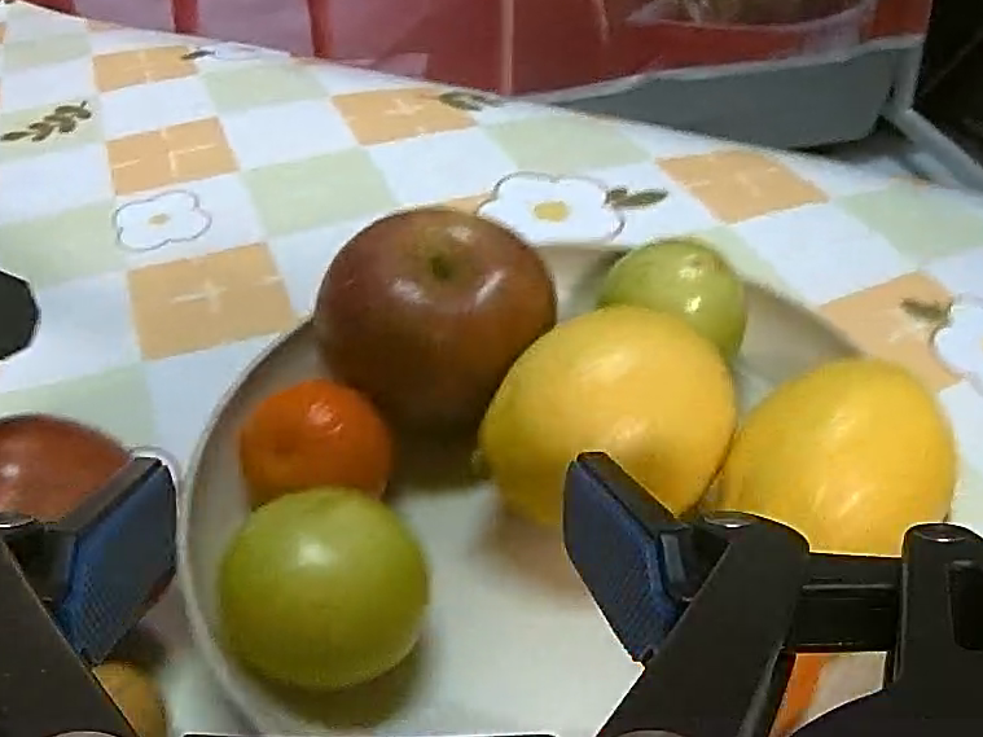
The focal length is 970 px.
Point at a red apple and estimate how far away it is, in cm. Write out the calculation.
Location: (435, 314)
Endpoints: (366, 397), (495, 221)
Span in pixels = √((495 - 366)² + (397 - 221)²) = 218 px
Actual span ≈ 5.9 cm
Distance from the camera = focal length × actual span / span in pixels = 970 × 5.9 / 218 = 26.3 cm
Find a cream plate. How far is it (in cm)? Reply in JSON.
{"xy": [517, 589], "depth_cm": 23.1}
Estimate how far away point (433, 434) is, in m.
0.275
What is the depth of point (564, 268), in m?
0.303
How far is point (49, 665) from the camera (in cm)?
6.8
